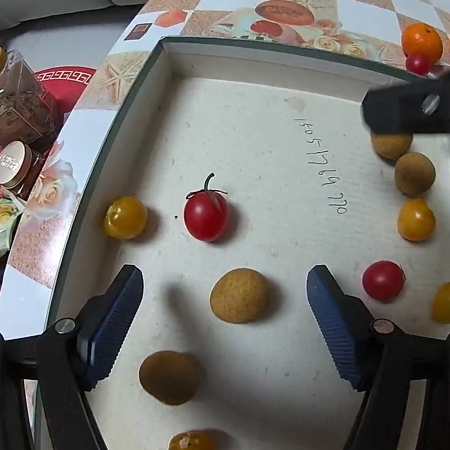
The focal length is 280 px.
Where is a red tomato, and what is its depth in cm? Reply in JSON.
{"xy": [206, 215], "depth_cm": 12.9}
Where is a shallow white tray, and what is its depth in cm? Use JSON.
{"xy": [176, 64], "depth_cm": 18.0}
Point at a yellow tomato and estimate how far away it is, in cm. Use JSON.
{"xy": [125, 217], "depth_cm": 13.3}
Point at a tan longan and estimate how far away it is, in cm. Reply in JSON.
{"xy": [239, 295], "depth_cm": 11.1}
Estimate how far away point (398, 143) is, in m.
0.134
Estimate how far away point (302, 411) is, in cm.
10.6
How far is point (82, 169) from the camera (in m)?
0.172
